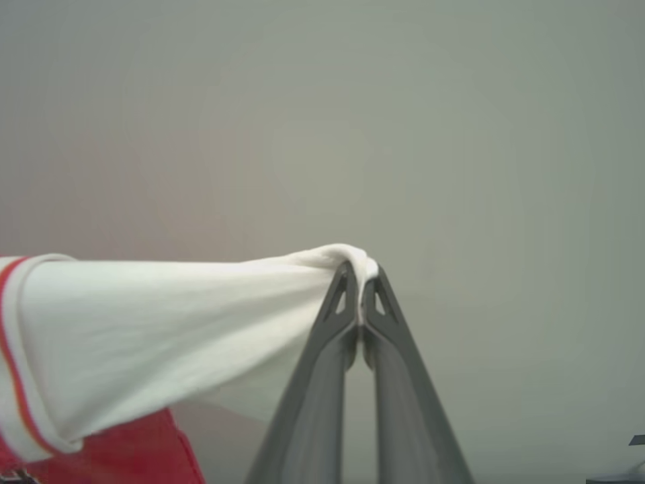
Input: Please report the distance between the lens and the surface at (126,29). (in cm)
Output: About 20.1 centimeters
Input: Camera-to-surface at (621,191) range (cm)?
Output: About 21.8 centimeters
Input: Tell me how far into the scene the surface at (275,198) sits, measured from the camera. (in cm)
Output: About 24.1 centimeters
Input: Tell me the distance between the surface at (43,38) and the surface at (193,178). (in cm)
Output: About 12.0 centimeters
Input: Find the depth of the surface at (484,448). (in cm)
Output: About 35.6 centimeters
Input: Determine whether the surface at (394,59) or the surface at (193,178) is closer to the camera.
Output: The surface at (394,59)
